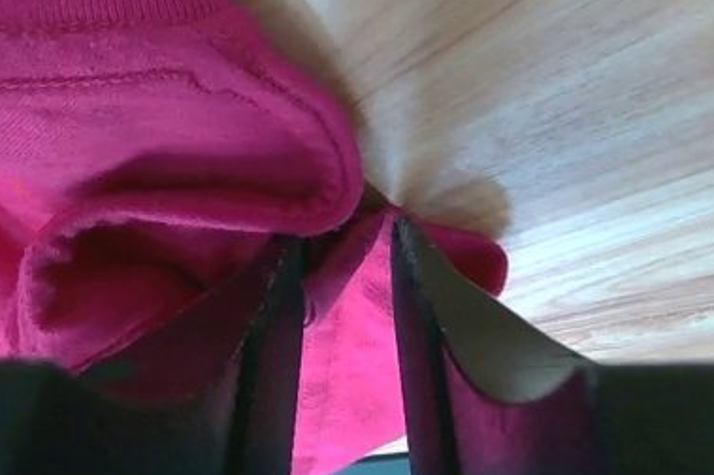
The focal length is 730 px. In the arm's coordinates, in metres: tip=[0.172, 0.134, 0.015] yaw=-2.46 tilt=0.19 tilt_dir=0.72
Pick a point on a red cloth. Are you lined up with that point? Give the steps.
Red cloth: at (34, 134)
Where the gripper would land: (349, 235)
Gap right in the picture: about -0.046 m
Gap up in the picture: about 0.041 m
Picture right, in the arm's axes = (cos(yaw), sin(yaw)) = (cos(-2.46), sin(-2.46)) = (-0.777, -0.630)
Picture up, in the arm's axes = (-sin(yaw), cos(yaw)) = (0.630, -0.777)
Move = gap right * picture right + gap up * picture up = -0.046 * (-0.777, -0.630) + 0.041 * (0.630, -0.777) = (0.062, -0.003) m
Goal = tip + move = (0.172, 0.134) + (0.062, -0.003) = (0.234, 0.131) m
Length of the move = sqrt(0.062^2 + (-0.003)^2) = 0.062 m
Lined up (within 0.02 m)? 0.062 >= 0.02, so no
